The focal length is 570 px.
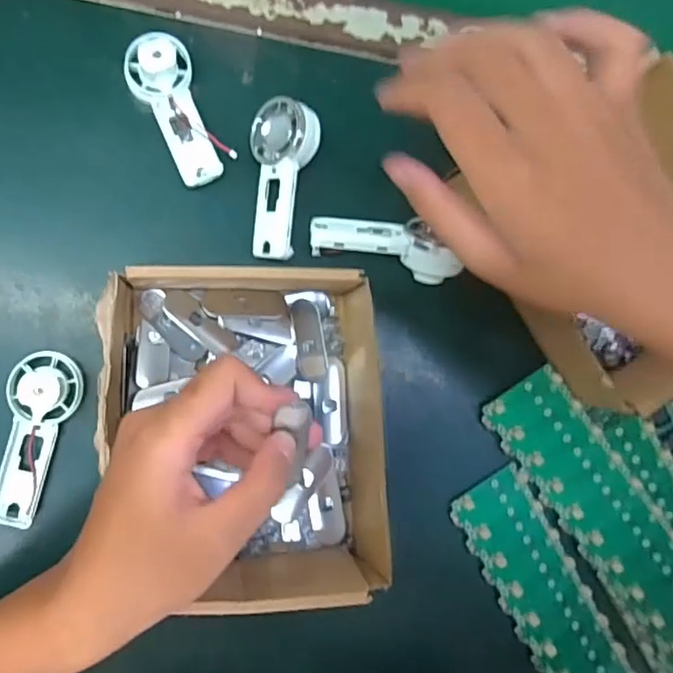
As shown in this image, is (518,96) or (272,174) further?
(272,174)

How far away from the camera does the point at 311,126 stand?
1.054ft

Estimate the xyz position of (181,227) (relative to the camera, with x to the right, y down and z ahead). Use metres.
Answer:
(-0.095, -0.067, 0.331)

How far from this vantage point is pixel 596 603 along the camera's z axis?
1.304 ft

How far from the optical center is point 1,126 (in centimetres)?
30.1

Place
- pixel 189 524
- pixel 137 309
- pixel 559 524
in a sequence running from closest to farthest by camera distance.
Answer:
pixel 189 524 < pixel 137 309 < pixel 559 524

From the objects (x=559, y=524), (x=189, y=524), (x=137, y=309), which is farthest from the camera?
(x=559, y=524)

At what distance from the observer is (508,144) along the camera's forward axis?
0.226m

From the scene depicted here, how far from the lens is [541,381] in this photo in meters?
0.381

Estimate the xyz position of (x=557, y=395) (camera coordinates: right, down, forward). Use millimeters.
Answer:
(127, 32, 380)

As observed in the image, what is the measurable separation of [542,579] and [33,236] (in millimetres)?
365

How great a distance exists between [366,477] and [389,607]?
129 mm

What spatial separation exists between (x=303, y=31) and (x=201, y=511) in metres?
0.299

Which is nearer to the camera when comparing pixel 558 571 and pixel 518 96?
pixel 518 96

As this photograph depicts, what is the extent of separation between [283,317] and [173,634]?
211 mm

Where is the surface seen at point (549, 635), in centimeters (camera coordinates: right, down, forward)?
(11.7, 17.1, 38.4)

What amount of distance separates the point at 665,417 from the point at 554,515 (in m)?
0.094

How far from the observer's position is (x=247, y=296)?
337 millimetres

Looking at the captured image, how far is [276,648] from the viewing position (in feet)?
1.294

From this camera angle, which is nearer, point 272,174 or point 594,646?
point 272,174

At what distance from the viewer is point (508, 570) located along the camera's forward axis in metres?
0.380

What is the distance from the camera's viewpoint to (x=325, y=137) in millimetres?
357

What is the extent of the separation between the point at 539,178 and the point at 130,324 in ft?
0.725
